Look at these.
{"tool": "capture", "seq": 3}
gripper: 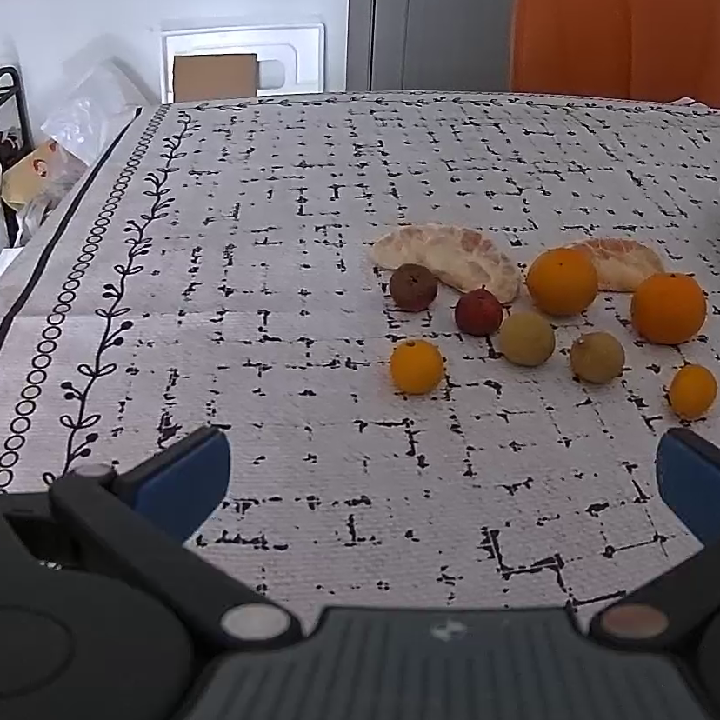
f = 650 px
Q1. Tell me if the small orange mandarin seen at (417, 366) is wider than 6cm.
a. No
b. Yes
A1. a.

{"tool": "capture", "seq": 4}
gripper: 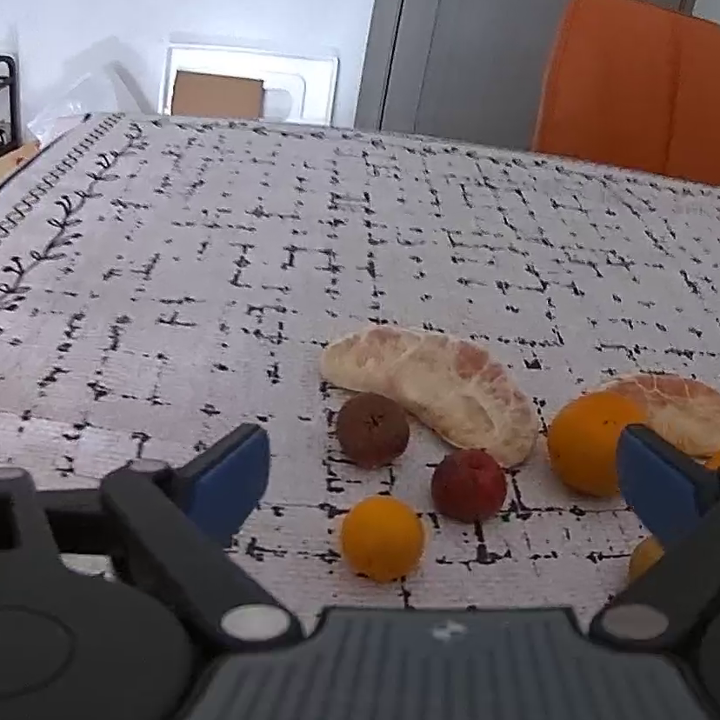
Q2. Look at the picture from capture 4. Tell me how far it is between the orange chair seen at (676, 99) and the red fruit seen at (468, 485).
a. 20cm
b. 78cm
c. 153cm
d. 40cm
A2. b.

